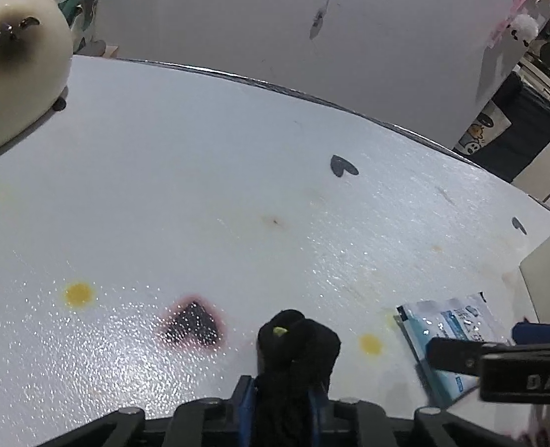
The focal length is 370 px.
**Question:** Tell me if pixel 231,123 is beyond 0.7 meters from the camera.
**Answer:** no

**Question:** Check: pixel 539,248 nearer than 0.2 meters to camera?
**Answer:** no

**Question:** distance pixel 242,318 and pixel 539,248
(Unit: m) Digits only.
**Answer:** 0.308

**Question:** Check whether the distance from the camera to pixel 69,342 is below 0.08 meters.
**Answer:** no

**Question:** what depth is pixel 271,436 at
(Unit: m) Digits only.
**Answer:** 0.119

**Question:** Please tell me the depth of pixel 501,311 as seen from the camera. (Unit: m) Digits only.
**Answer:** 0.267

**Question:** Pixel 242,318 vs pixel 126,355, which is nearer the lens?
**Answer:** pixel 126,355

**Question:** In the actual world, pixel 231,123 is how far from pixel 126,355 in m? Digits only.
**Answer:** 0.211

